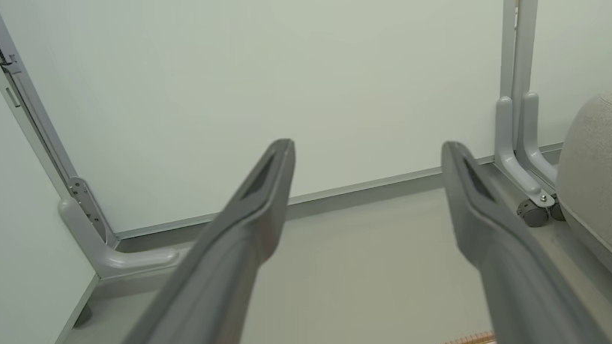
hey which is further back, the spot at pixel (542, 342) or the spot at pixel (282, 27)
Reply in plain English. Probably the spot at pixel (282, 27).
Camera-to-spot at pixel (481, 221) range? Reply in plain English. Estimated at 0.078 meters.
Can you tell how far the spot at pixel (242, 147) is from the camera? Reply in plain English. I'd estimate 0.834 meters.
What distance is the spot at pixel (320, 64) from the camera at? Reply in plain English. I'd say 0.748 meters.
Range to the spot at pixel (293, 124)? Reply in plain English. Approximately 0.813 meters.
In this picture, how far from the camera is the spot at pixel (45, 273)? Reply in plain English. Roughly 0.682 meters from the viewpoint.
